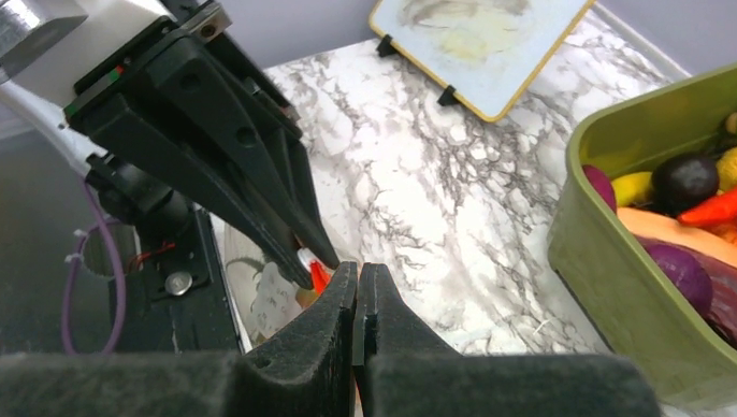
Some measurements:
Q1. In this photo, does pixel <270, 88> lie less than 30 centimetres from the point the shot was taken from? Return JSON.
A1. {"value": true}

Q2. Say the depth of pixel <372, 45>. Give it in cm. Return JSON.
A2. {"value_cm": 76.6}

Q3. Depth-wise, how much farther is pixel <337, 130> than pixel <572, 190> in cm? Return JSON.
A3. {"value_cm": 25.0}

